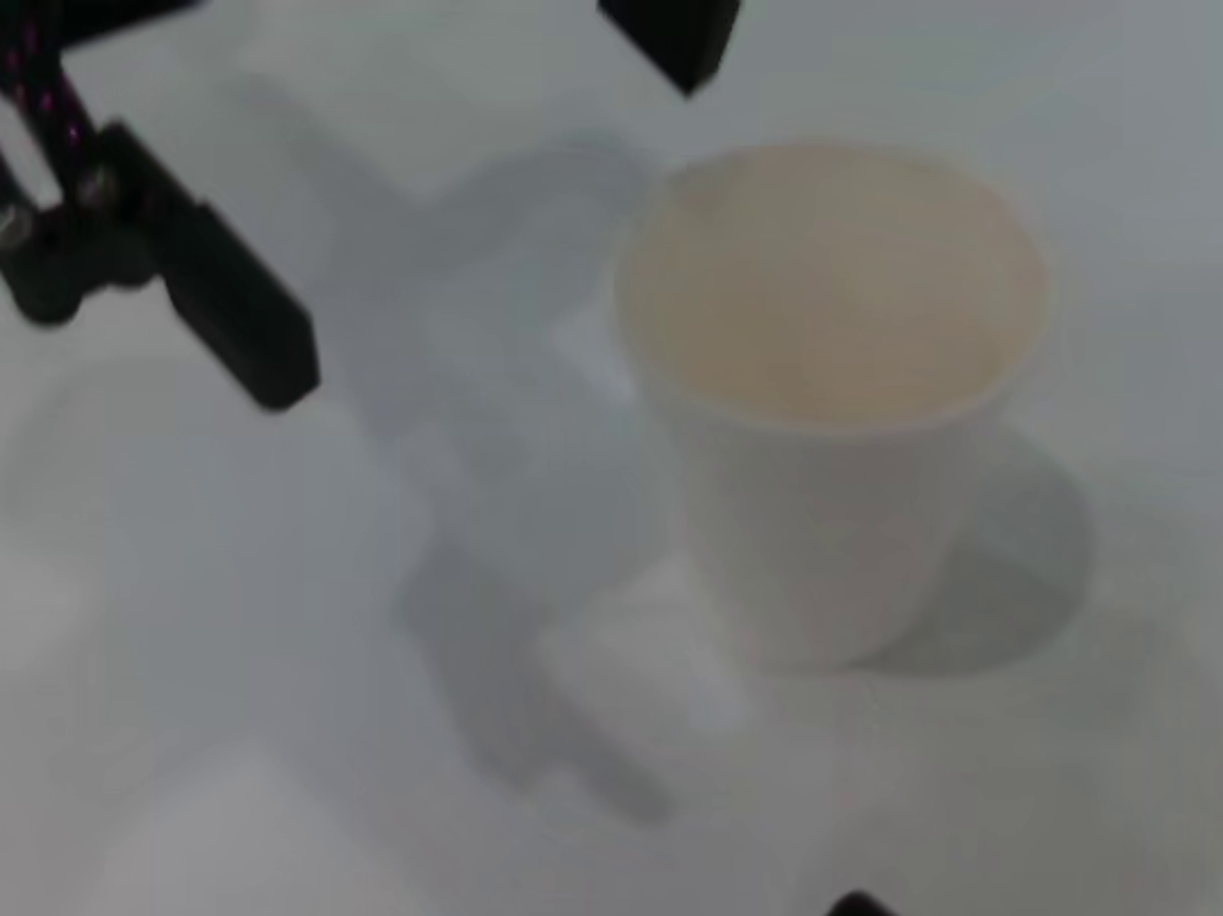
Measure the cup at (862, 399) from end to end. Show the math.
Physical size ≈ 9.5 cm
Endpoints: (786, 146), (924, 603)
Size in the image = √((924 − 786)² + (603 − 146)²) = 477 px
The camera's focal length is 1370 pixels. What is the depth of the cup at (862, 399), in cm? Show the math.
Distance = focal length × physical size ÷ size in the image = 1370 × 9.5 ÷ 477 = 27.3 cm
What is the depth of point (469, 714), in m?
0.290
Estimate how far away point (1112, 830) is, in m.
0.261
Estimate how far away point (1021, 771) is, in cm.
27.0
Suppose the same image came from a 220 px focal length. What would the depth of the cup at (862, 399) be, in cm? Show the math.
Distance = focal length × physical size ÷ size in the image = 220 × 9.5 ÷ 477 = 4.4 cm
